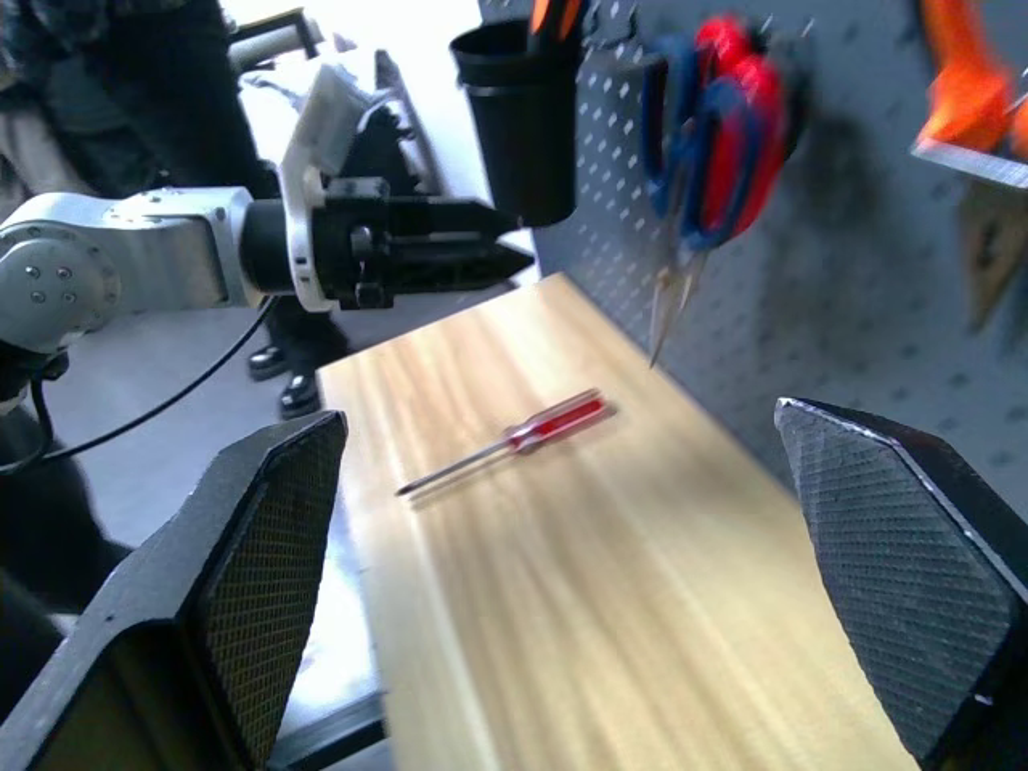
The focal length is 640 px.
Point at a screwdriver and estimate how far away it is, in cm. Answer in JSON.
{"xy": [587, 408], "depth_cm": 51.7}
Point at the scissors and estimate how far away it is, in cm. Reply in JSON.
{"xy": [712, 175], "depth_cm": 28.0}
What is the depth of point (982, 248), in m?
0.197
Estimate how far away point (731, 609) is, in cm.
36.1
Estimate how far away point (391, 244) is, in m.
0.334
